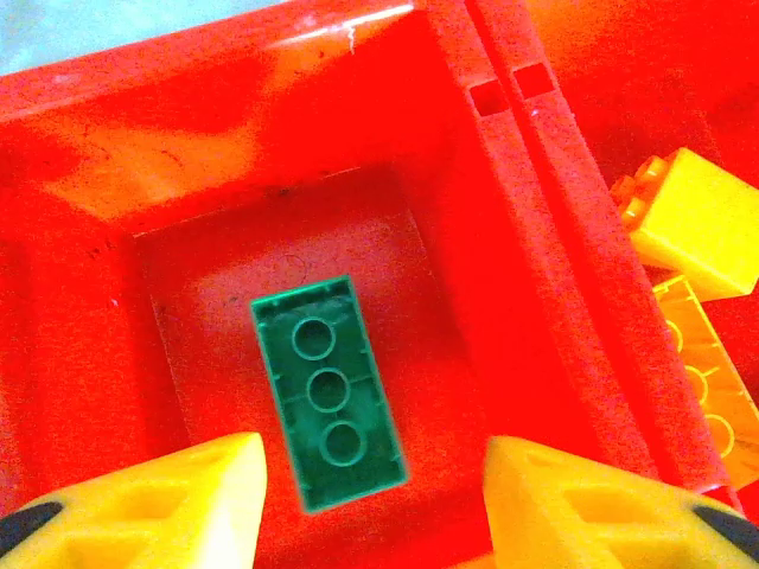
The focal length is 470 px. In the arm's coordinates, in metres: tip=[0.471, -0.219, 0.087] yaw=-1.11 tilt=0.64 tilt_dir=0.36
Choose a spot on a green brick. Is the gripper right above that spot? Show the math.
Green brick: at (329, 392)
Going straight down, the gripper lands at: (363, 431)
Gap right in the picture: about -0.010 m
Gap up in the picture: about 0.012 m
Picture right, in the arm's axes = (cos(yaw), sin(yaw)) = (cos(-1.11), sin(-1.11)) = (0.445, -0.896)
Picture up, in the arm's axes = (-sin(yaw), cos(yaw)) = (0.896, 0.445)
Move = gap right * picture right + gap up * picture up = -0.010 * (0.445, -0.896) + 0.012 * (0.896, 0.445) = (0.006, 0.014) m
Target = tip + move = (0.471, -0.219) + (0.006, 0.014) = (0.477, -0.205) m
Length of the move = sqrt(0.006^2 + 0.014^2) = 0.015 m
Lined up (within 0.02 m)? 0.015 < 0.02, so yes
